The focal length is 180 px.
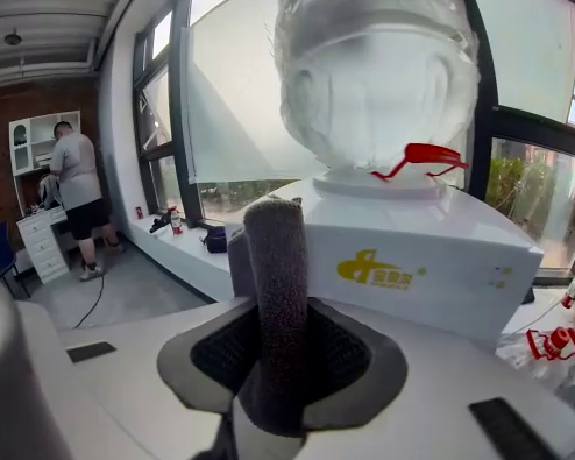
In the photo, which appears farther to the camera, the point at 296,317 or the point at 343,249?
the point at 343,249

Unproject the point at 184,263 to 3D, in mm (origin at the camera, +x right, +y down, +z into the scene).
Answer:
(-704, 242, 1109)

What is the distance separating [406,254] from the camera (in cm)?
10.9

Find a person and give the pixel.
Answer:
[80,193]

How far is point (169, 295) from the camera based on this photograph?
1171 mm

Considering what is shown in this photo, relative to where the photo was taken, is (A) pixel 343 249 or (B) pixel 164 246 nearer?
(A) pixel 343 249

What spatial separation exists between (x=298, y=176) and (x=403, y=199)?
75.6 centimetres

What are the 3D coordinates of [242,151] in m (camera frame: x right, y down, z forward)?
(-0.267, -0.463, 0.970)

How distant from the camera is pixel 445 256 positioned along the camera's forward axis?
9.8 centimetres

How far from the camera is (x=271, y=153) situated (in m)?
0.886

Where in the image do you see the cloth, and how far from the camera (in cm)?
(274, 256), 8.7 cm

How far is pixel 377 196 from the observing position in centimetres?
16.6

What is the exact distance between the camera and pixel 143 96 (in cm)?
130.2

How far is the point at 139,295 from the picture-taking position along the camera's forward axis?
3.774 feet

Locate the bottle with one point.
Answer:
(369, 48)

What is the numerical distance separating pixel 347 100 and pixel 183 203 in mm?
1496

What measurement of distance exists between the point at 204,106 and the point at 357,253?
135.8cm

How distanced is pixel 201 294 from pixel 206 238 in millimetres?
433

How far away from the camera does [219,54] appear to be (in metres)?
0.761

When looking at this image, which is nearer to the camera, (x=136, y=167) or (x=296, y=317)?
(x=296, y=317)
